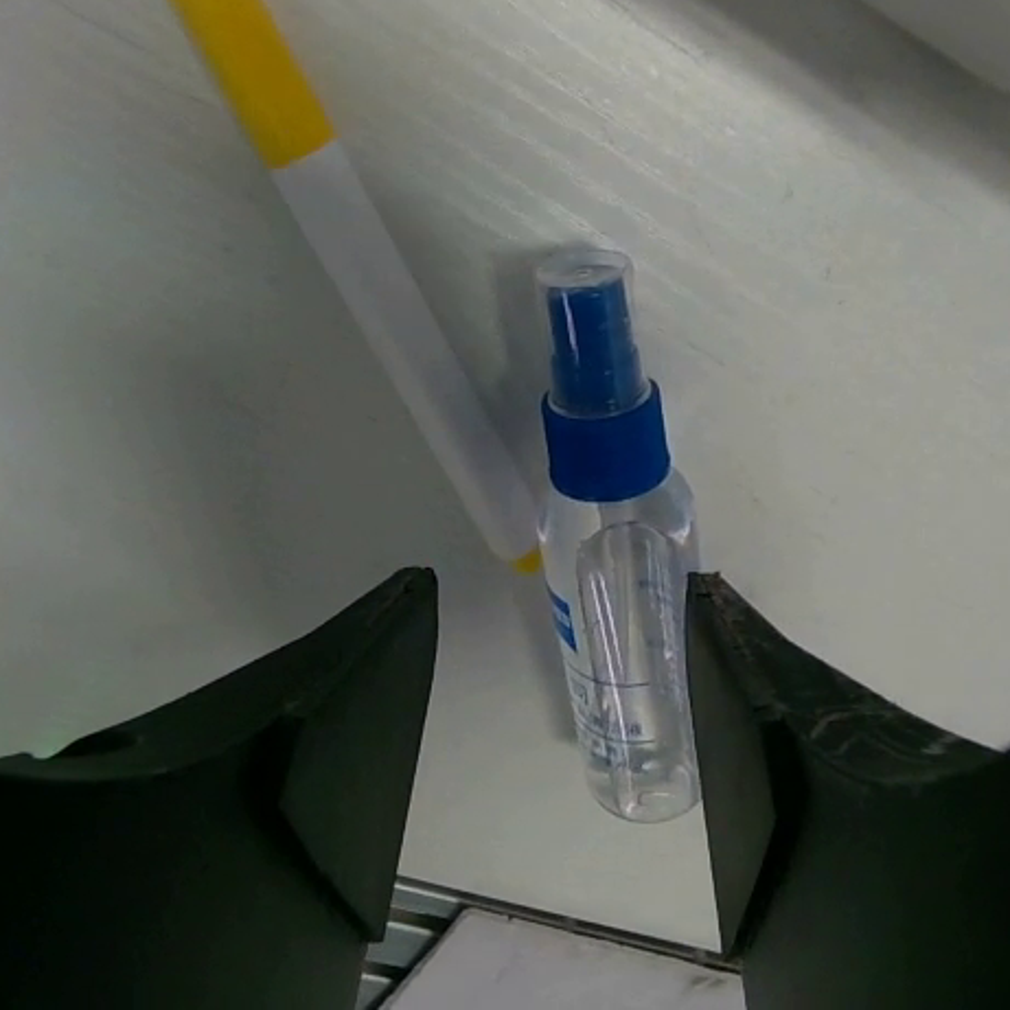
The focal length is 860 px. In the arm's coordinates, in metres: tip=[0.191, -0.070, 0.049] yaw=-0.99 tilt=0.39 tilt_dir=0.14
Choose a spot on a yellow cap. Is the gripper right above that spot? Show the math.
Yellow cap: at (253, 64)
Where the gripper would land: (543, 524)
Gap right in the picture ≈ -0.040 m
Gap up in the picture ≈ 0.081 m
Picture right, in the arm's axes = (cos(yaw), sin(yaw)) = (cos(-0.99), sin(-0.99)) = (0.549, -0.836)
Picture up, in the arm's axes = (-sin(yaw), cos(yaw)) = (0.836, 0.549)
Move = gap right × picture right + gap up × picture up = -0.040 × (0.549, -0.836) + 0.081 × (0.836, 0.549) = (0.046, 0.078) m
Goal = tip + move = (0.191, -0.070) + (0.046, 0.078) = (0.237, 0.008) m
Distance to move = √(0.046² + 0.078²) = 0.091 m
Lined up (within 0.02 m)? 0.091 ≥ 0.02, so no
